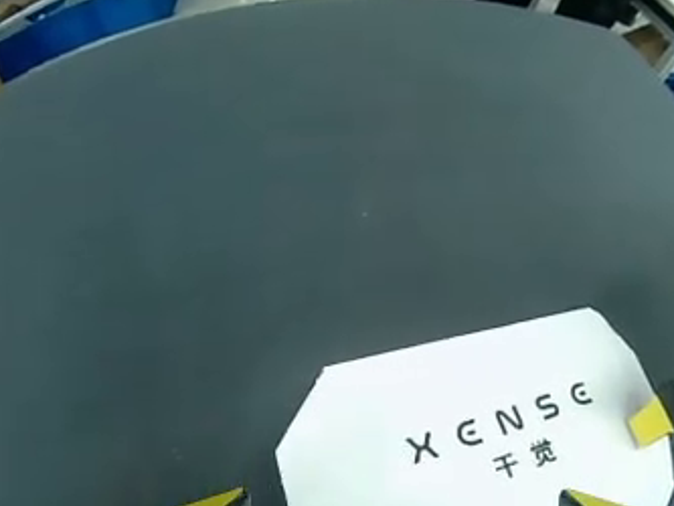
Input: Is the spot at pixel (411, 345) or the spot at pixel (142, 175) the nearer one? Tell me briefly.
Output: The spot at pixel (411, 345), it seems.
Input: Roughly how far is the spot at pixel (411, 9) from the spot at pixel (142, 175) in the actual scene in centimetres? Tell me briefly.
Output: It's about 41.0cm.
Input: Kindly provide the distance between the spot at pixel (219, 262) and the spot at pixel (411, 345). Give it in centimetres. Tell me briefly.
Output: About 15.4cm apart.
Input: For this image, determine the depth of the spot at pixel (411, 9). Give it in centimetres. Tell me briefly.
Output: Roughly 52.1cm from the viewpoint.
